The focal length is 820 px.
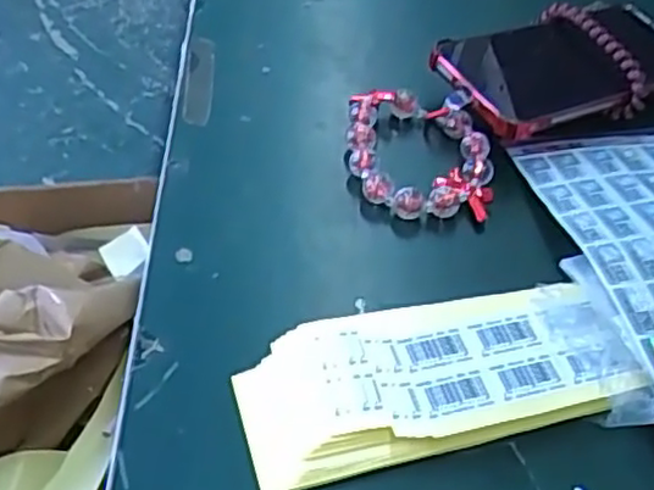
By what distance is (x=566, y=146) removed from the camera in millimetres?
452

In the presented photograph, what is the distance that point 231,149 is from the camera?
437mm

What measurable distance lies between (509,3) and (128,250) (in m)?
0.62

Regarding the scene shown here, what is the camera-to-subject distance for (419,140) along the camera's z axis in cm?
46.1

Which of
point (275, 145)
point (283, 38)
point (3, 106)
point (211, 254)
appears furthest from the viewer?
point (3, 106)

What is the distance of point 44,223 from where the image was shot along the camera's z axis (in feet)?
3.46

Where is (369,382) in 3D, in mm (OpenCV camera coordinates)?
(17, 56, 330)

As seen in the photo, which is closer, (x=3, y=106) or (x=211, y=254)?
(x=211, y=254)

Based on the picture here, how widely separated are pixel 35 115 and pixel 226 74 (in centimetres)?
119.2

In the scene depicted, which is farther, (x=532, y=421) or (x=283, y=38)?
(x=283, y=38)

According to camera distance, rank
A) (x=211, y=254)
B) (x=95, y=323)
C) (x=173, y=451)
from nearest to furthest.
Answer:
1. (x=173, y=451)
2. (x=211, y=254)
3. (x=95, y=323)

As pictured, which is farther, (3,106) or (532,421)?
(3,106)

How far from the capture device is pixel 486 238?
0.41 m

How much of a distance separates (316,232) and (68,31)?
5.084ft

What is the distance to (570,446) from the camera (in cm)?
33.1

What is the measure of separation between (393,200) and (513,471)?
0.480ft

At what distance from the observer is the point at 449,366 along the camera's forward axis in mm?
336

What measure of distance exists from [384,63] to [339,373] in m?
0.24

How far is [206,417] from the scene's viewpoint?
326 mm

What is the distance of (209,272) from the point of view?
1.237 feet

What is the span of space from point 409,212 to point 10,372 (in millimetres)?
481

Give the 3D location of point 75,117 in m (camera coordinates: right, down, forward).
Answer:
(-0.474, -0.240, 1.561)

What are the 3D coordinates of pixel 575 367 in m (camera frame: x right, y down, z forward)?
(0.105, 0.052, 0.342)
